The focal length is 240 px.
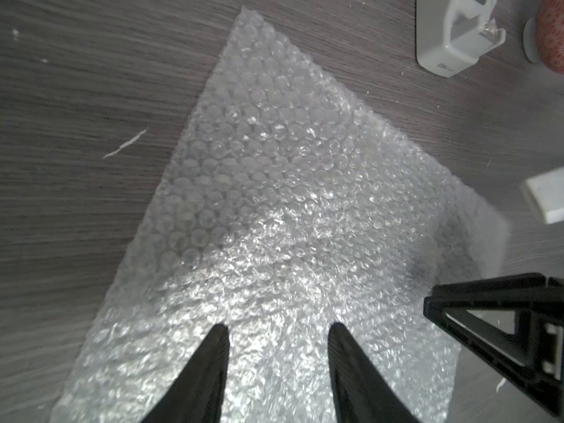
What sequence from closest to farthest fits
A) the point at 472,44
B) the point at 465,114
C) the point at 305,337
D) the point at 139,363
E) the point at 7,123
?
the point at 7,123
the point at 139,363
the point at 305,337
the point at 472,44
the point at 465,114

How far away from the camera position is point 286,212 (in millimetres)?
148

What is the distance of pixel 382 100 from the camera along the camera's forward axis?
18.4 centimetres

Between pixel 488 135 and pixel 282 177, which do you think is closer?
pixel 282 177

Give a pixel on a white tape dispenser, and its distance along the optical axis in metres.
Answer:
[453, 40], 0.184 metres

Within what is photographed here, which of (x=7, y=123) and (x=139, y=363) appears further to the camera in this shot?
(x=139, y=363)

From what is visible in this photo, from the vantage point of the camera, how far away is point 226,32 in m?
0.129

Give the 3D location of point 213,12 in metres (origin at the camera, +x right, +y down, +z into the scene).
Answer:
(-0.038, -0.102, 0.125)

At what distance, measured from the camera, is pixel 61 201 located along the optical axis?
101mm

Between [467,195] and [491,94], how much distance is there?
0.366ft

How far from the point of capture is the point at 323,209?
161mm

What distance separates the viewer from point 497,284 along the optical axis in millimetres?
163

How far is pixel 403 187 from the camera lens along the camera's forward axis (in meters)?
0.197

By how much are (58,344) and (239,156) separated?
119mm

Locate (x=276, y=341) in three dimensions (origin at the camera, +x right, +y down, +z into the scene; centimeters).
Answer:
(-0.4, 7.7, 15.2)

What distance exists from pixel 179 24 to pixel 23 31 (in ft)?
0.212

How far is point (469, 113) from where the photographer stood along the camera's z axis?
241mm
